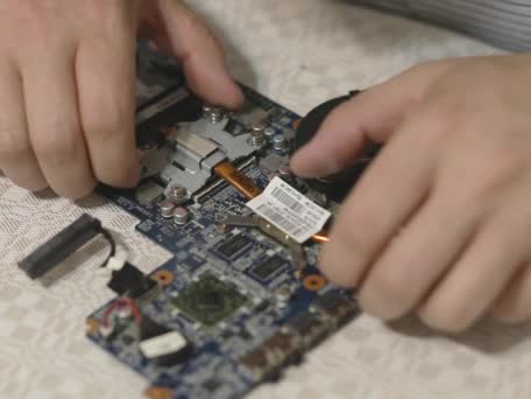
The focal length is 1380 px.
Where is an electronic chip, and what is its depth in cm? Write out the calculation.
Position in the image: (210, 300)
Edges: (172, 302), (246, 299)
Size in the image = sqrt((246 - 172)^2 + (302 - 299)^2) = 74 px
Actual size ≈ 3.4 cm
Distance = focal length * actual size / size in the image = 1380 * 3.4 / 74 = 63.4 cm
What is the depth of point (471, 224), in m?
0.580
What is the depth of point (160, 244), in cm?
66.6
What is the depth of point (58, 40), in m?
0.663
